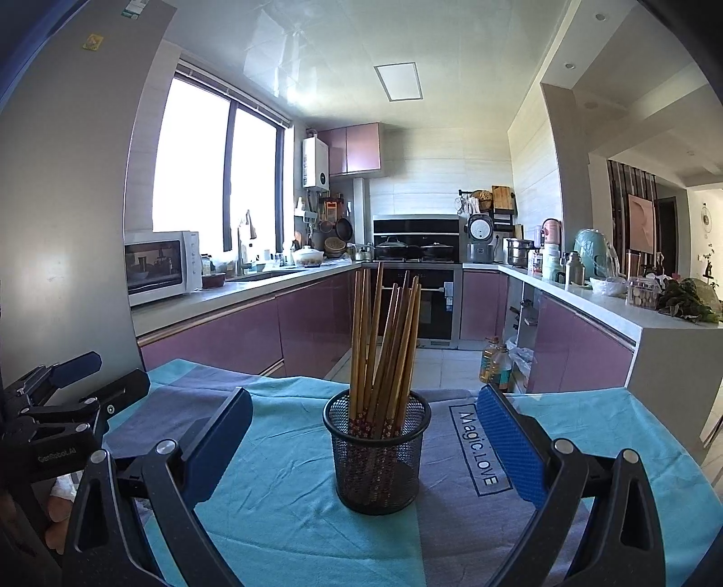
Tell me the distance from the viewpoint to the teal-and-grey striped cloth at [280, 473]. (in metres)
If something is missing from the image, reply N/A. -> 0.25
i need the depth for pixel [401, 207]
(in metres) -> 2.78
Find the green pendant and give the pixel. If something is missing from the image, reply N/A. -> N/A
is the camera less than 4.2 m away from pixel [261, 148]
Return a boolean. -> True
